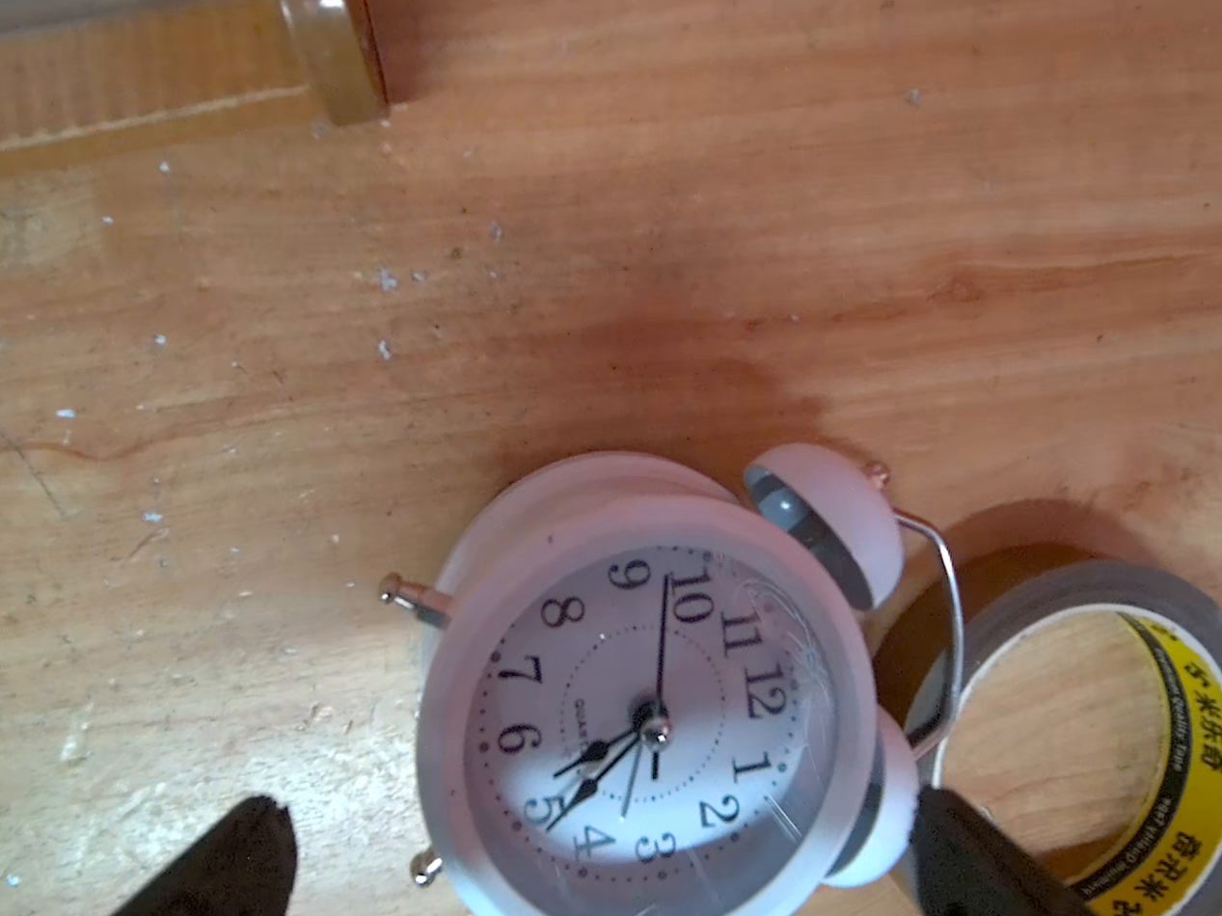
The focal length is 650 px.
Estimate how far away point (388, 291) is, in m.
0.150
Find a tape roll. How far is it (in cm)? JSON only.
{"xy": [1160, 882], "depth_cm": 16.8}
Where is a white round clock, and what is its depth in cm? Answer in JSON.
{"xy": [665, 758], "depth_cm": 11.6}
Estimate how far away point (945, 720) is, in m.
0.150
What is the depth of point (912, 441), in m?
0.167
